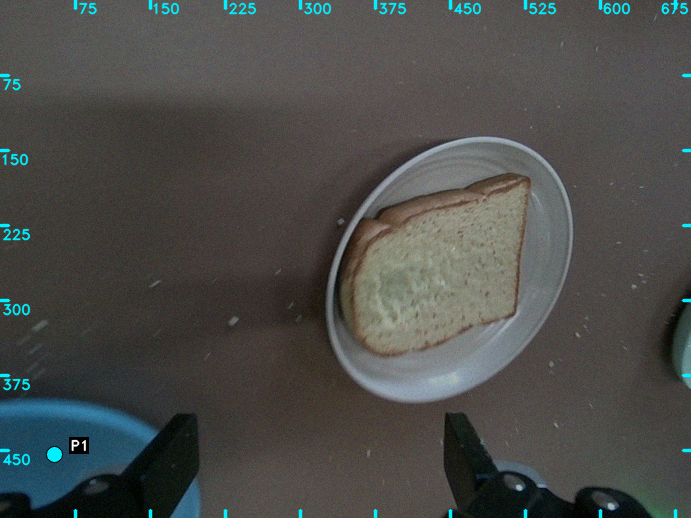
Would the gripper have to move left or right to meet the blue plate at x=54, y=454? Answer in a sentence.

The blue plate at x=54, y=454 is positioned to the gripper's left.

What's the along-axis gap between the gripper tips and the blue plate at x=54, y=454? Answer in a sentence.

The gripper's remaining advance to be level with the blue plate at x=54, y=454 is 7.7 cm.

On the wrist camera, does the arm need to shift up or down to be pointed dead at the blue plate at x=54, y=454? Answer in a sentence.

As shown by the wrist cam, the gripper reaches the blue plate at x=54, y=454 in aim by moving down.

